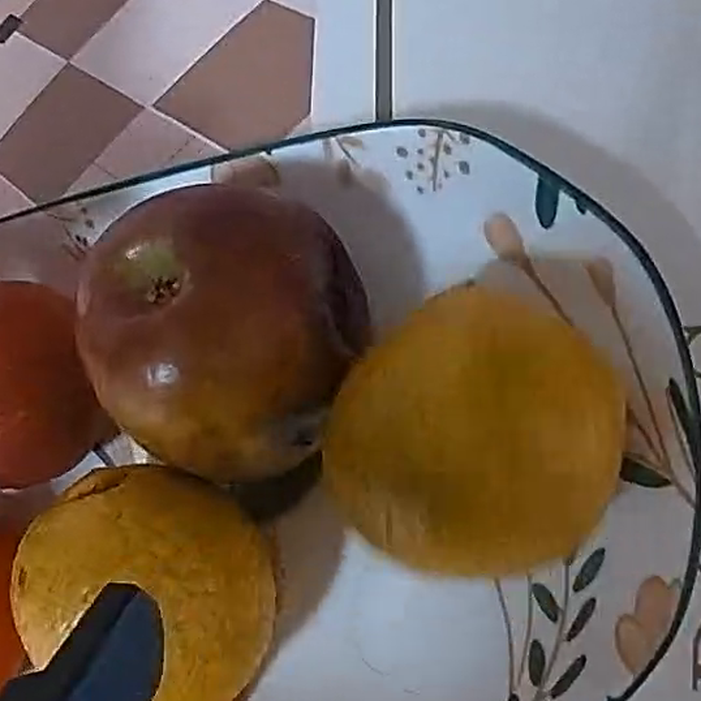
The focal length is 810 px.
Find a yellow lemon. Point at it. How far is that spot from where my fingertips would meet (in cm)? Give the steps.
Where the fingertips would meet: at (447, 598), depth ≈ 12.9 cm
Yellow lemon: at (478, 429), depth ≈ 13.0 cm
Ahead = object depth − fingertip depth = 13.0 − 12.9 = 0.1 cm
Right of the fingertips ≈ 0.5 cm
Down from the fingertips ≈ -2.8 cm
Distance = √(ahead² + right² + down²) = √(0.1² + 0.5² + (-2.8)²) = 2.8 cm
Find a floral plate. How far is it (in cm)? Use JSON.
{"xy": [405, 695], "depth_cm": 17.8}
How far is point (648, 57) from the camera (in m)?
0.193
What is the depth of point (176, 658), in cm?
14.9
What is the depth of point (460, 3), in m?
0.210
